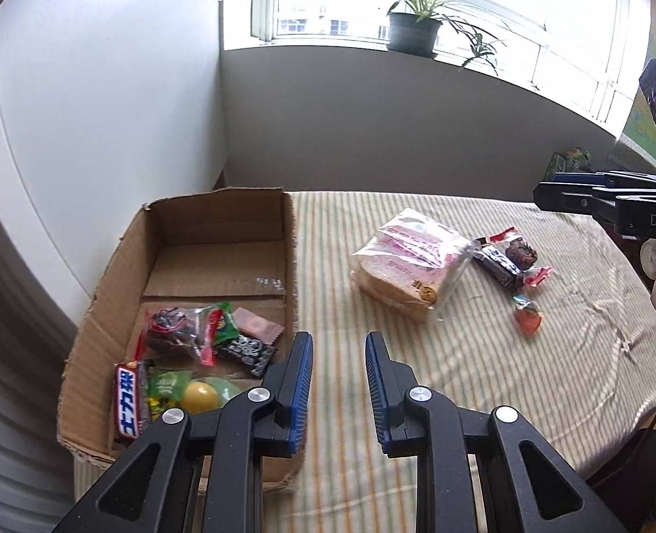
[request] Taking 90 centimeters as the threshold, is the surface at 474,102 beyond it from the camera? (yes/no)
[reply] No
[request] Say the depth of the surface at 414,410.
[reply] 7.2 centimeters, roughly.
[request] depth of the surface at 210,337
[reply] Its depth is about 20.8 centimeters.
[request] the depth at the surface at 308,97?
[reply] Roughly 63.6 centimeters from the viewpoint.
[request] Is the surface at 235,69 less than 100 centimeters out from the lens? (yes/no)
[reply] Yes
